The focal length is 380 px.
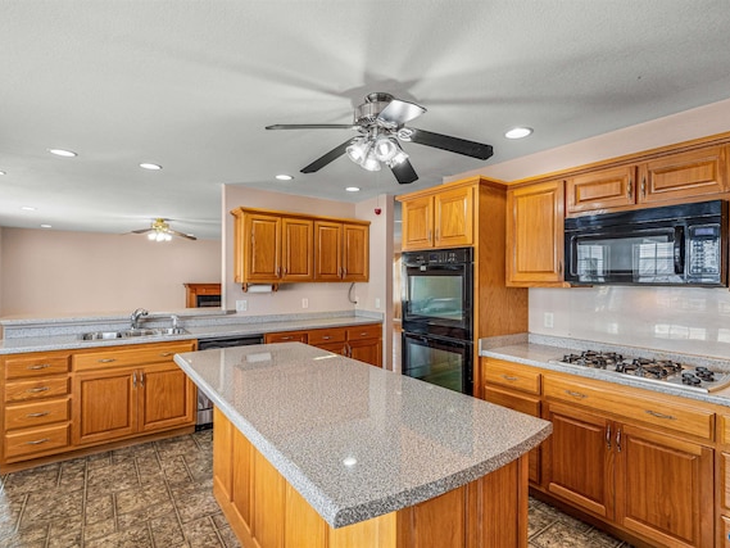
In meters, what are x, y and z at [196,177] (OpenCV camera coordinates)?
(-1.66, -0.95, 3.81)

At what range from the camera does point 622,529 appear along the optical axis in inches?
77.9

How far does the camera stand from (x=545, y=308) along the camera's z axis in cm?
295

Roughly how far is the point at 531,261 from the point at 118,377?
10.9 ft

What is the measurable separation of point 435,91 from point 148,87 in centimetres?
151

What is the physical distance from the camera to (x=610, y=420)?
202cm

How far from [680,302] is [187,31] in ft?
9.58

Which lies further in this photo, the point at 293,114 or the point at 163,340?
the point at 163,340

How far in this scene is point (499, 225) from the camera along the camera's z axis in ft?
9.36

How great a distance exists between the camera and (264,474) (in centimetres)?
162

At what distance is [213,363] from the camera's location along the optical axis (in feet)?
6.95

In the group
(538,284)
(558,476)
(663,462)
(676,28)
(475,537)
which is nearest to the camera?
(475,537)

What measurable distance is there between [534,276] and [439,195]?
3.10 ft

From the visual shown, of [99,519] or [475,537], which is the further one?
[99,519]

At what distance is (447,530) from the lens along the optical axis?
3.35 ft

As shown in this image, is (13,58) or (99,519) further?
(99,519)

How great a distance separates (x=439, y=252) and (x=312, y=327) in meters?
1.66

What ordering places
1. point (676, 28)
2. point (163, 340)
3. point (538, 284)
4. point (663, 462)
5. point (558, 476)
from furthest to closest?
point (163, 340), point (538, 284), point (558, 476), point (663, 462), point (676, 28)

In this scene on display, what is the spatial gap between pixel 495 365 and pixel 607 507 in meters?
0.94

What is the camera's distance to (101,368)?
304cm

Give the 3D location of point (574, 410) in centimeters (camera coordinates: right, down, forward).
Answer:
(120, 78, 217)

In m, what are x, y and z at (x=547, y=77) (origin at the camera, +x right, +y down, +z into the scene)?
(0.90, -0.97, 1.88)

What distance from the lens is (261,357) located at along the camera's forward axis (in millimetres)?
2295
